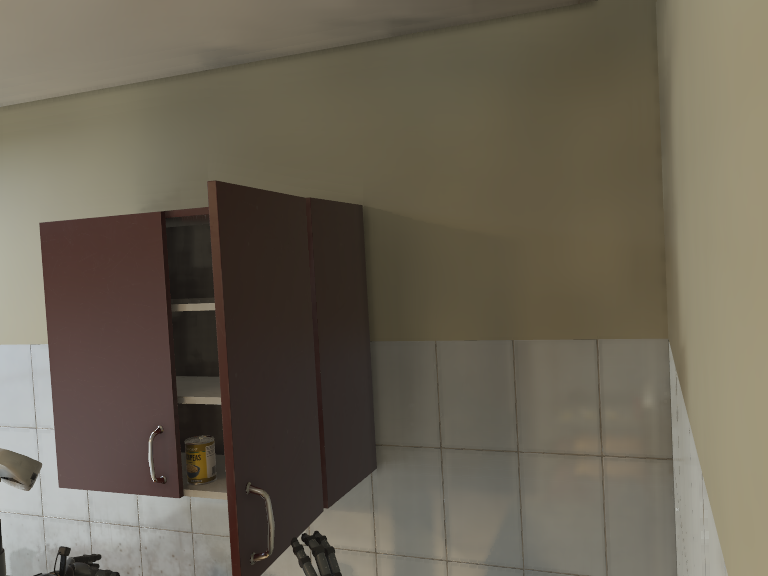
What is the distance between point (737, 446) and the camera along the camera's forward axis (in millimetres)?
369

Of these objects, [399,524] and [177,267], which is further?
[177,267]

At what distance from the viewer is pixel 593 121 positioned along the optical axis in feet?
5.347

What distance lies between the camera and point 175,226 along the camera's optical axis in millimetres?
2041

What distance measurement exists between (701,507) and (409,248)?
120.3 centimetres

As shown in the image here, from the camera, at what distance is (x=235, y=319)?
3.961 ft

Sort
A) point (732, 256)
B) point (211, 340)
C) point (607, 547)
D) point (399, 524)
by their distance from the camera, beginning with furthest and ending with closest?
point (211, 340), point (399, 524), point (607, 547), point (732, 256)

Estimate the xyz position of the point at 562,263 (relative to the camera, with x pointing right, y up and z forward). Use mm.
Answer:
(435, 60, 1674)

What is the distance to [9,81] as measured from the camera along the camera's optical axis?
2.010 metres

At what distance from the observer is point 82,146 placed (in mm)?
2181

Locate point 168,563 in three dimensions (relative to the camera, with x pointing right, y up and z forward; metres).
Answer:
(-0.676, -0.865, 2.153)

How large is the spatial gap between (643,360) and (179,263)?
132.1 cm

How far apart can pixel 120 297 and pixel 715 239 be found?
5.168ft

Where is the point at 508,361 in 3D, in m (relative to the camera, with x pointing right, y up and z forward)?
(0.315, -0.186, 1.735)

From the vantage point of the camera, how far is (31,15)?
151.7cm

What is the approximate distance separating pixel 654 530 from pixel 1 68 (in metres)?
2.079

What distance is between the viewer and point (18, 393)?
7.677 feet

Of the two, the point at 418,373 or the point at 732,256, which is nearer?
the point at 732,256

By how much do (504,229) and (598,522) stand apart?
2.477ft

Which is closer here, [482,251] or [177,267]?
[482,251]

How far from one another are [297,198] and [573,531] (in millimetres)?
1055

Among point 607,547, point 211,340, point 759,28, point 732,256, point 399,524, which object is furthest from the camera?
point 211,340

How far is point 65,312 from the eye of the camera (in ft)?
5.948
